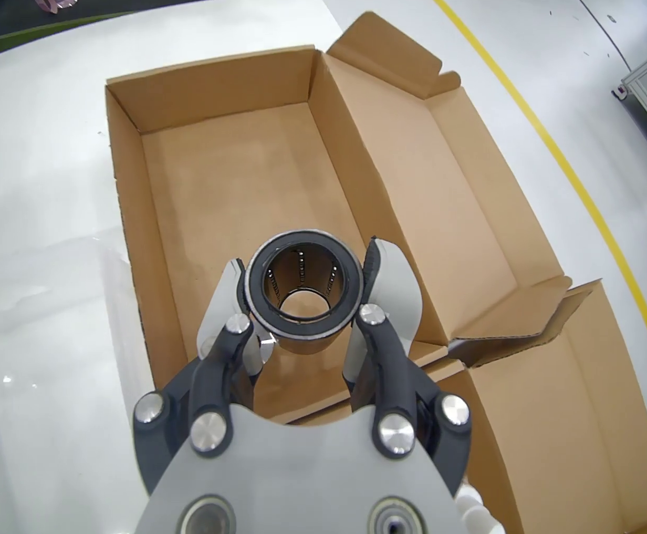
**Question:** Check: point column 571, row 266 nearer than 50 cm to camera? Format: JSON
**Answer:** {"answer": false}

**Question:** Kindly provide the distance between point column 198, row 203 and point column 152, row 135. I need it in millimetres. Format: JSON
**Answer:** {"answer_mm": 101}

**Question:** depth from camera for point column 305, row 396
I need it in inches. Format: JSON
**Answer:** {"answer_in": 7.6}

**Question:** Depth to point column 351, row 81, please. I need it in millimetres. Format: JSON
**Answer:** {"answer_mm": 255}

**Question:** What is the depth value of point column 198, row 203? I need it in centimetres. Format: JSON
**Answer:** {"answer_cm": 25.4}

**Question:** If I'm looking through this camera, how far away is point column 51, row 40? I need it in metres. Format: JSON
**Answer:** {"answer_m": 0.270}

